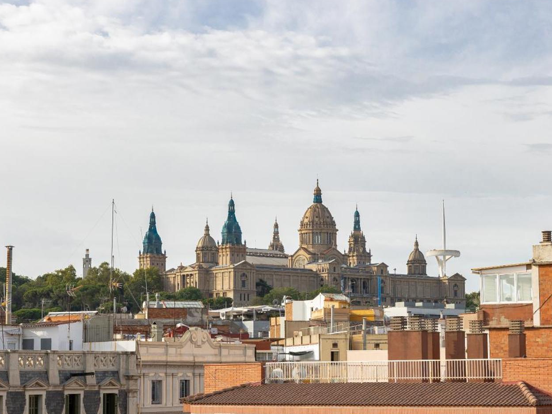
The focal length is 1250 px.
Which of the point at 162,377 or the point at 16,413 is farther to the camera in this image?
the point at 162,377

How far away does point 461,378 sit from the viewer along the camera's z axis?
3209cm

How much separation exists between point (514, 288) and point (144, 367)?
22.1m

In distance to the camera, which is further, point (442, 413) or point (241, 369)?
point (241, 369)

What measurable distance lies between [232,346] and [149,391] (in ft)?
30.6

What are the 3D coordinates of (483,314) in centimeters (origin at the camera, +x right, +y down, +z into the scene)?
(802, 417, 4826)

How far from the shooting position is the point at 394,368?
3401 cm

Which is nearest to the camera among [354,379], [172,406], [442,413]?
[442,413]

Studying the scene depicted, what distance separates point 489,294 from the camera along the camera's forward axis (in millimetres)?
49333

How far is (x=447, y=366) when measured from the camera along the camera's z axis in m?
32.8

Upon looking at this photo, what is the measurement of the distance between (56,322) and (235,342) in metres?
11.5

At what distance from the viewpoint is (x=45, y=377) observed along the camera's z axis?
54.6 m

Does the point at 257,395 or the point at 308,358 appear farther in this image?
the point at 308,358

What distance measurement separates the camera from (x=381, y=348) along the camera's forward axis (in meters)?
76.6

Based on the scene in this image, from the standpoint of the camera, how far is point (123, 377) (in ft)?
195

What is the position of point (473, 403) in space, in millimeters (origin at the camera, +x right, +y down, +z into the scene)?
(4546, 4536, 28711)

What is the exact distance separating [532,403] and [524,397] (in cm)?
57

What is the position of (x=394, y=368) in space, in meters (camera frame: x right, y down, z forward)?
(3.24, 4.41, 34.01)

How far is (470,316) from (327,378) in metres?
21.0

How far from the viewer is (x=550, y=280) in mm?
44564

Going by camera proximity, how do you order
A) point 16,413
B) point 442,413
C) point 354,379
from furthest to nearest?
point 16,413 → point 354,379 → point 442,413

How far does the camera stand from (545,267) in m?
44.8

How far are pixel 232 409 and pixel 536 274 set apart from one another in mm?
15847
